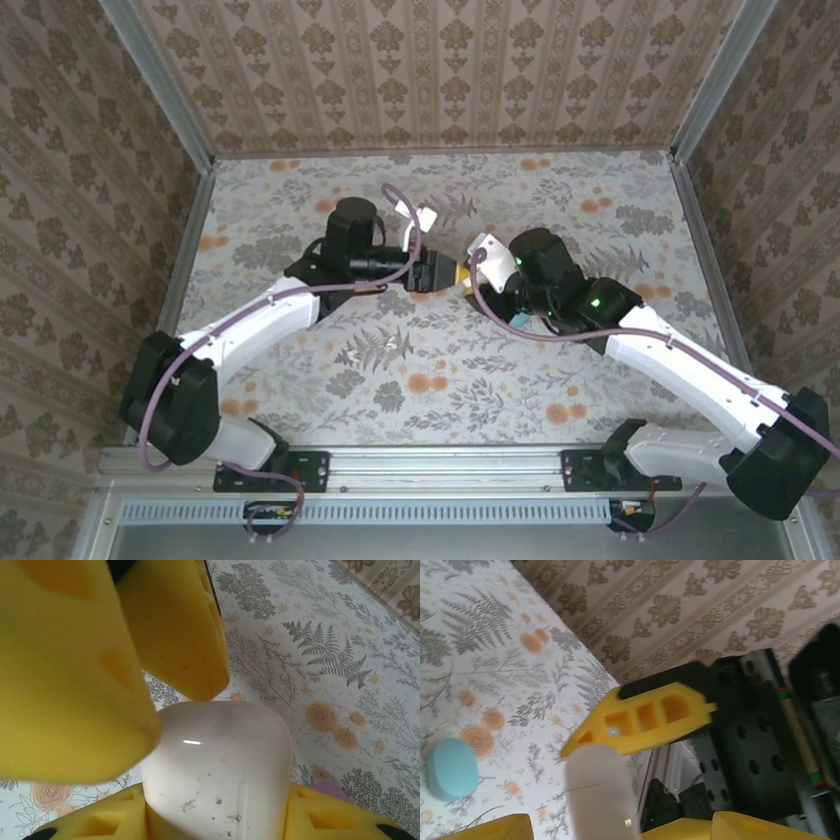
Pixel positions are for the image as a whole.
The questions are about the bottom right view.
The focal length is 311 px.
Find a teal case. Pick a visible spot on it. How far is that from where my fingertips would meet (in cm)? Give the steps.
Where the fingertips would meet: pixel (622, 826), depth ≈ 9.4 cm
Teal case: pixel (452, 768), depth ≈ 28.9 cm
Forward = object depth - fingertip depth = 28.9 - 9.4 = 19.5 cm
Right of the fingertips ≈ -15.6 cm
Down from the fingertips ≈ 1.7 cm
Distance = √(forward² + right² + down²) = √(19.5² + (-15.6)² + 1.7²) = 25.0 cm
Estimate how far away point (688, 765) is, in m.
0.725
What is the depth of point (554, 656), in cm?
53.9
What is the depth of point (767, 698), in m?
0.123
